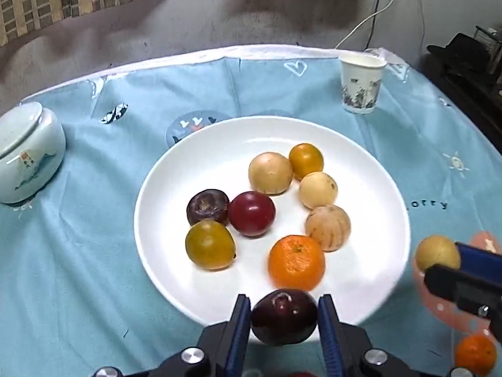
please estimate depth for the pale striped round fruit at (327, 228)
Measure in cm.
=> 24.1 centimeters.
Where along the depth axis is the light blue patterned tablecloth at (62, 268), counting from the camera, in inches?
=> 8.5 inches.
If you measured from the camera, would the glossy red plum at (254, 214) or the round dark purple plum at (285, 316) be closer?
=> The round dark purple plum.
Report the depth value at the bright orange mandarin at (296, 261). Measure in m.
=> 0.213 meters.
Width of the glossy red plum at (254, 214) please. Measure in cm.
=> 3.8 centimeters.
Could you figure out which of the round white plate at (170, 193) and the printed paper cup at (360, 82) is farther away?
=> The printed paper cup.
